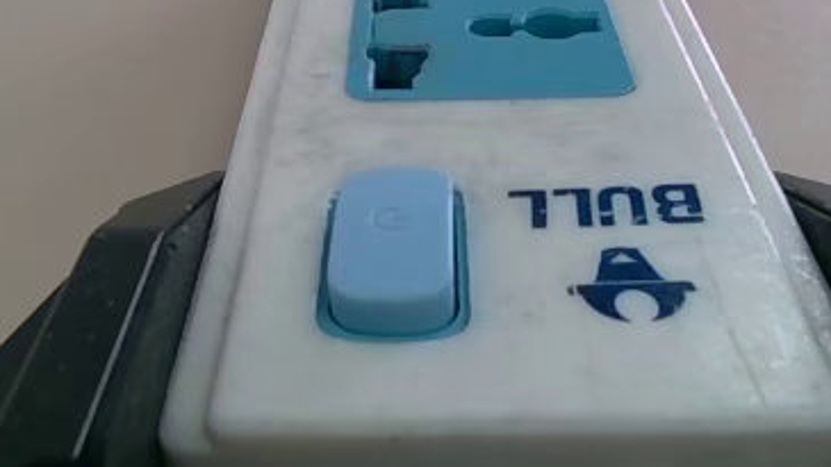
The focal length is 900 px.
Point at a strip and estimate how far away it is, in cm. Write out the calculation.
Location: (504, 181)
Edge pixels: (199, 281), (757, 147)
Size in the image = √((757 - 199)² + (281 - 147)²) = 574 px
Actual size ≈ 5.5 cm
Depth = focal length · actual size / size in the image = 900 · 5.5 / 574 = 8.6 cm
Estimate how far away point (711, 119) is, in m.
0.093
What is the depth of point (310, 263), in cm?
7.8
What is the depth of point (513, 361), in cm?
7.0
